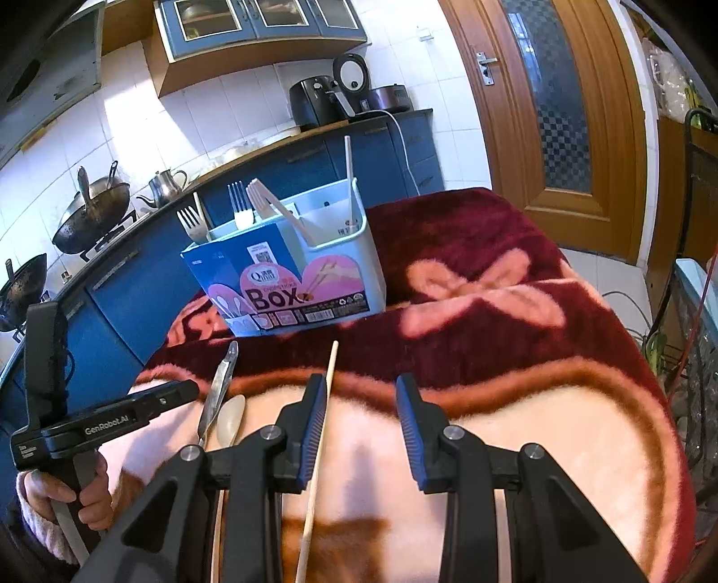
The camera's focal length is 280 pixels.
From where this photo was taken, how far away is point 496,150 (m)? Approximately 1.072 meters
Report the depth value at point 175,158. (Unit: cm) Approximately 83.3 centimeters
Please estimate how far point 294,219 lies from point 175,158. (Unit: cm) Approximately 112.3 centimeters
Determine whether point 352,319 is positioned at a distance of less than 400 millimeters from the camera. Yes
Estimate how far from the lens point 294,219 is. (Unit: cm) Approximately 20.1 centimeters
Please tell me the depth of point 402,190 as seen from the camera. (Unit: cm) Approximately 116.1 centimeters
